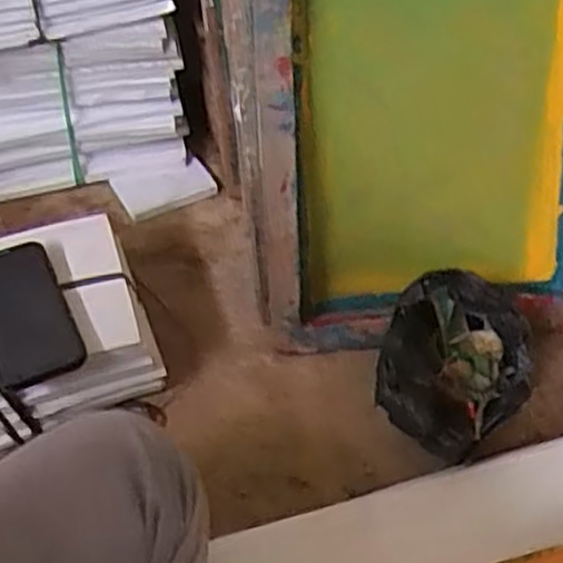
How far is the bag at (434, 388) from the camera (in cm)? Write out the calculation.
Edge pixels: (453, 269), (453, 464)
Actual size ≈ 19.1 cm
Apparent size = 464 - 269 = 195 px
Focal length ≈ 800 px
Depth = focal length * actual size / apparent size = 800 * 19.1 / 195 = 78.4 cm
